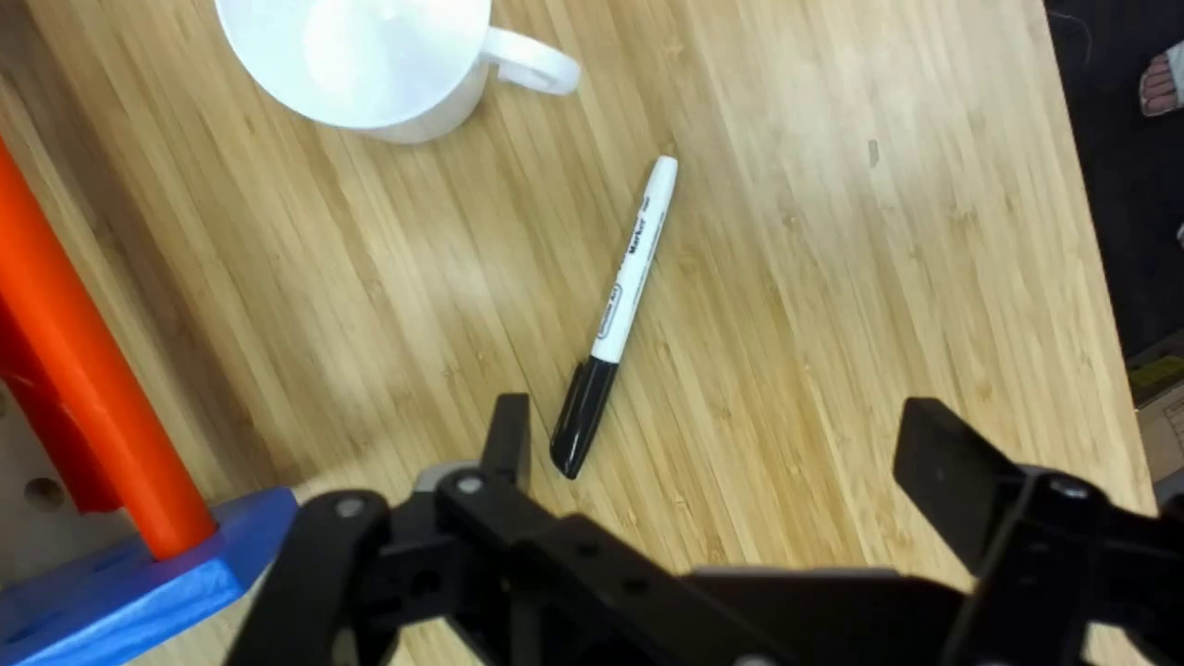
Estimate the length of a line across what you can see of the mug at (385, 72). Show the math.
Real size ≈ 9.2 cm
Edges: (248, 72), (580, 72)
Size in the image = 580 - 248 = 332 px
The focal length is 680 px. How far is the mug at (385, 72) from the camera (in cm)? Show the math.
Depth = focal length × real size / size in the image = 680 × 9.2 / 332 = 18.8 cm
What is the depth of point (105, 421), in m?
0.21
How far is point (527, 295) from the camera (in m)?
0.28
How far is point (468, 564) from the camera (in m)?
0.11
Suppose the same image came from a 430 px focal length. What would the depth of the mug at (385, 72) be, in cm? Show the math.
Depth = focal length × real size / size in the image = 430 × 9.2 / 332 = 11.9 cm
